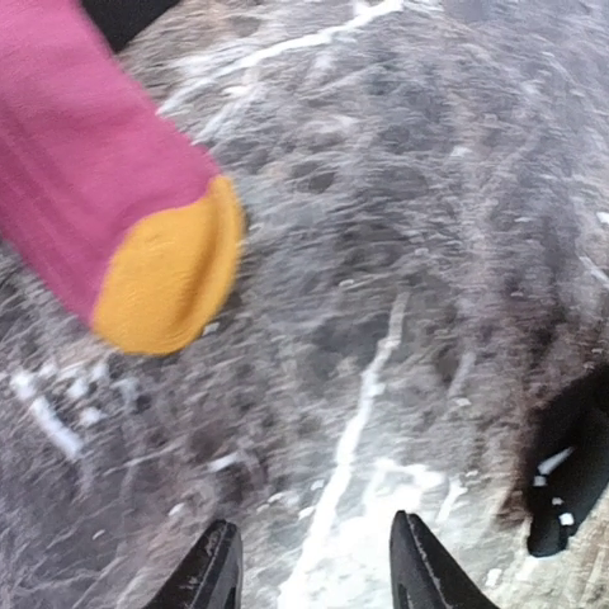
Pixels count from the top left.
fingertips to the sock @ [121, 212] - 0.115 meters
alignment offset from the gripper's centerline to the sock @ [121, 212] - left 0.065 meters / up 0.061 meters
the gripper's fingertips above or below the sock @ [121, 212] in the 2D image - below
